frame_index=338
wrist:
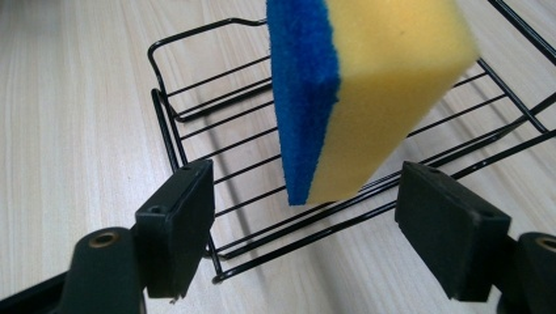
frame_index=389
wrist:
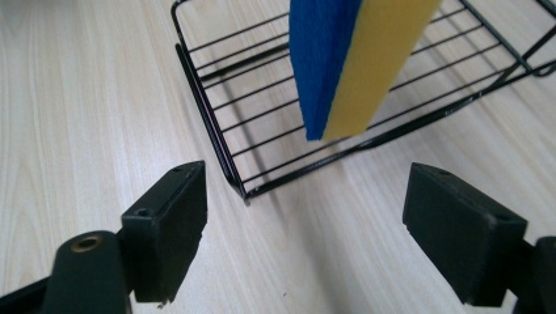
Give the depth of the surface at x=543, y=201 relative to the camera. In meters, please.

0.178 m

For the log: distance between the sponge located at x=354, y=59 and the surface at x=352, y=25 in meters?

0.016 m

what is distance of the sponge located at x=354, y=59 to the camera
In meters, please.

0.105 m

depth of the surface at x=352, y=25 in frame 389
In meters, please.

0.091 m

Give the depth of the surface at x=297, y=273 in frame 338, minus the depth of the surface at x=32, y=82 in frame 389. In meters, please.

-0.077 m

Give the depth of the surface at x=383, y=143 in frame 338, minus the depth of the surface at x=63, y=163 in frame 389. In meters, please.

-0.132 m

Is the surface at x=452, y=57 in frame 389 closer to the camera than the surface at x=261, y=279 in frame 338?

no

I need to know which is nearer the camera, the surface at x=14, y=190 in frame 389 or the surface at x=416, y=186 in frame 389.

the surface at x=416, y=186 in frame 389

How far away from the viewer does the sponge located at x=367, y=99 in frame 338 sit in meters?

0.059 m

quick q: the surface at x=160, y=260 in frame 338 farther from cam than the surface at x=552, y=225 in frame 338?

no

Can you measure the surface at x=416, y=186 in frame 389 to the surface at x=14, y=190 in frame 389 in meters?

0.268 m

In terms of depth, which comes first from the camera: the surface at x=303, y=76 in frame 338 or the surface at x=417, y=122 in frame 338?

the surface at x=303, y=76 in frame 338

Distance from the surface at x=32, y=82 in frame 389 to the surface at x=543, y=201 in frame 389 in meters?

0.400 m

